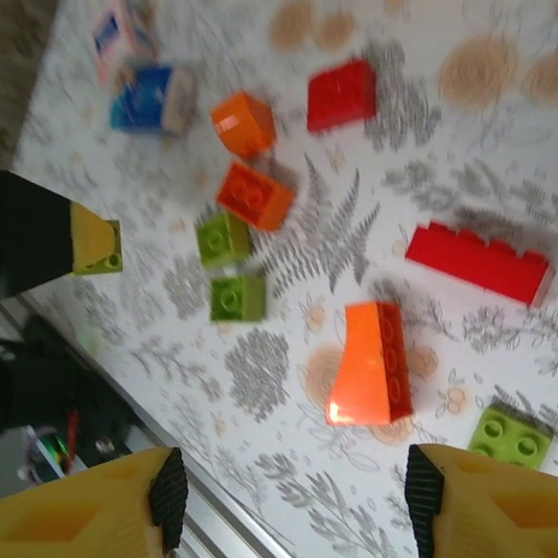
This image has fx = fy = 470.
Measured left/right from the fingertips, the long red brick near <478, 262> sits 9cm to the right.
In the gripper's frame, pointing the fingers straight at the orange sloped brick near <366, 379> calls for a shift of 4cm to the right and 7cm down.
